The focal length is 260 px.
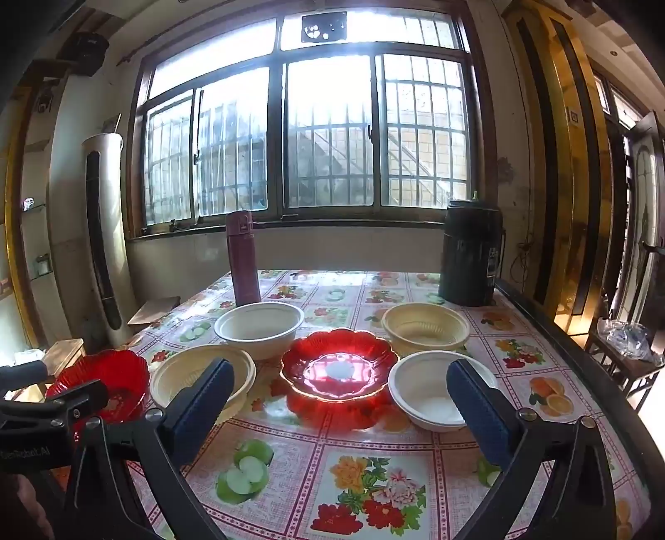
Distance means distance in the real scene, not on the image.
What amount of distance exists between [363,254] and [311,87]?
1168mm

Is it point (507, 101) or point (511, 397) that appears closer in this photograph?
point (511, 397)

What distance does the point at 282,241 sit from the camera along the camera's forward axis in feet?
4.68

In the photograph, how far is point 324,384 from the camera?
0.32 meters

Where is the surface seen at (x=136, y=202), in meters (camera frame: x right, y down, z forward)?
(-1.680, -0.697, 1.538)

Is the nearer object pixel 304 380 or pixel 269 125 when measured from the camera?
pixel 304 380

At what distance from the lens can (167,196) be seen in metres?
1.63

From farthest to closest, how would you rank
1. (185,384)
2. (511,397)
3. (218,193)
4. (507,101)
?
1. (218,193)
2. (507,101)
3. (185,384)
4. (511,397)

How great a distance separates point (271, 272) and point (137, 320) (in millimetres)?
966

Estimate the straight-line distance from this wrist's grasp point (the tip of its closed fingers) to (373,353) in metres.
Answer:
0.25

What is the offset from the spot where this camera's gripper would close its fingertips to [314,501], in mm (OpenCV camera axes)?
(-23, 149, 33)

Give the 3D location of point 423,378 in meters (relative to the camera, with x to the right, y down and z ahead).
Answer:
(0.106, 0.116, 0.297)

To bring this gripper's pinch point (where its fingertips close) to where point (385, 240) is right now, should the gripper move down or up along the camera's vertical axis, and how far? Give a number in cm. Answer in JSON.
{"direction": "up", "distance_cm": 28.3}

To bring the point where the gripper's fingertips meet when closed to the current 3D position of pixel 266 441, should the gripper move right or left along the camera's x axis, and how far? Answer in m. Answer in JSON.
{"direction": "left", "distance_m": 0.079}

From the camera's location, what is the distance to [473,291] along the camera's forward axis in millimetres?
539

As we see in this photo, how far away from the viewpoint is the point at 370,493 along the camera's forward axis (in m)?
0.17

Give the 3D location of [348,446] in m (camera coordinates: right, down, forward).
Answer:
(0.009, 0.165, 0.227)

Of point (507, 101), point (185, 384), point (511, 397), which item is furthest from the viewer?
point (507, 101)

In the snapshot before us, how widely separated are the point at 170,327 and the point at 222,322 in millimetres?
172

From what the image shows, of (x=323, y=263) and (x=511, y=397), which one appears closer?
(x=511, y=397)

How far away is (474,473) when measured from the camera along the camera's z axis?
6.77 inches

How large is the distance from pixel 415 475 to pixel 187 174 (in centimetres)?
209.0

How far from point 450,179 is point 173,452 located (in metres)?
1.76

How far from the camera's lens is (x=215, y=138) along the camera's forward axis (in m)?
1.44

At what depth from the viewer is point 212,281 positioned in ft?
5.13

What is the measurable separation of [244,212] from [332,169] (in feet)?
3.88

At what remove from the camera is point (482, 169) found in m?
1.20
